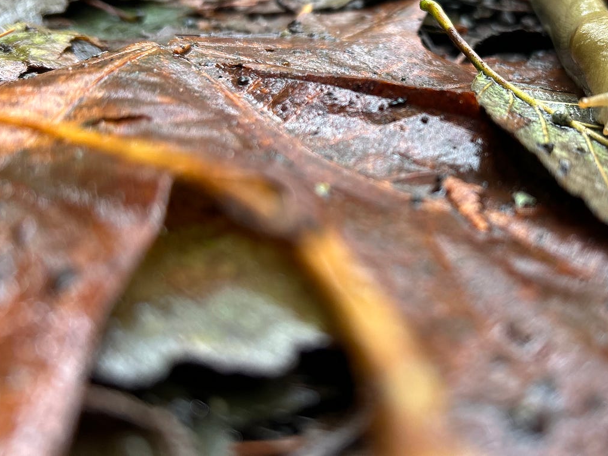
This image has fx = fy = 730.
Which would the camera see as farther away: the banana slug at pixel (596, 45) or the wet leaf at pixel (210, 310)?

the banana slug

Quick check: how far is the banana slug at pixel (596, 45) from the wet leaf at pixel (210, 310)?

0.106 m

